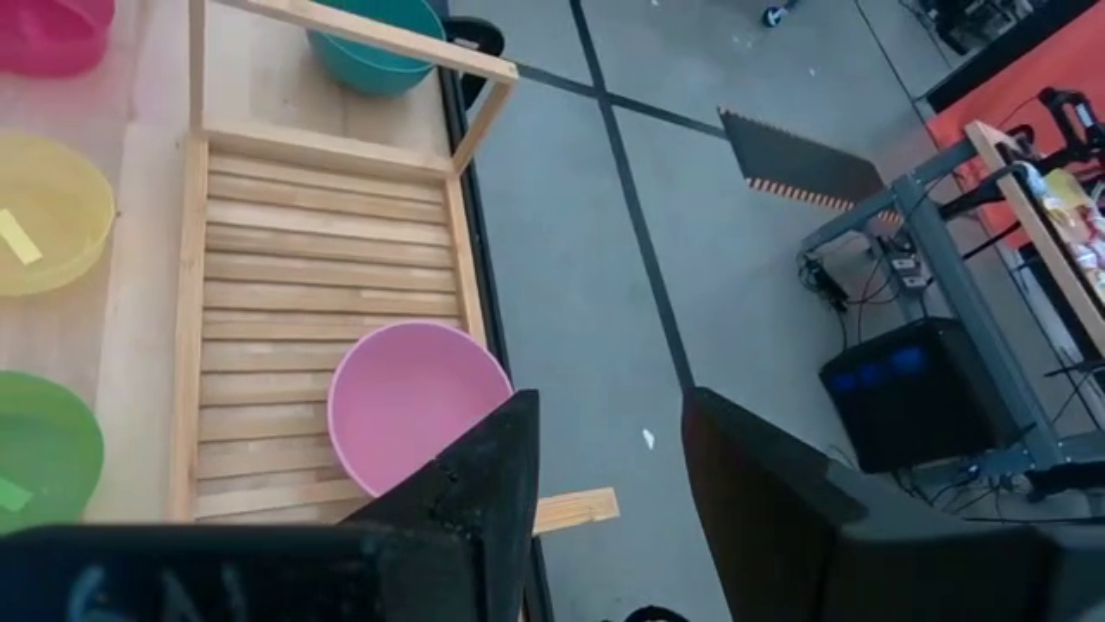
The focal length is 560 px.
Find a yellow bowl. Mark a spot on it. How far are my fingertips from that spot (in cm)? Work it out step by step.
Where the fingertips would meet: at (607, 411), depth ≈ 10.9 cm
Yellow bowl: at (56, 190), depth ≈ 42.1 cm
Forward = object depth - fingertip depth = 42.1 - 10.9 = 31.2 cm
Right of the fingertips ≈ -39.1 cm
Down from the fingertips ≈ -11.5 cm
Straight-line distance = sqrt(forward^2 + right^2 + down^2) = sqrt(31.2^2 + (-39.1)^2 + (-11.5)^2) = 51.3 cm
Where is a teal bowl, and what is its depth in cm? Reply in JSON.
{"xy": [377, 71], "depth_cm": 56.7}
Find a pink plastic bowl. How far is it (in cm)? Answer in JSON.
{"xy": [420, 386], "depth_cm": 48.0}
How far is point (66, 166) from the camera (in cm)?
40.8
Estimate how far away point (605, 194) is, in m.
2.128
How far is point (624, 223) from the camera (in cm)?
210.9
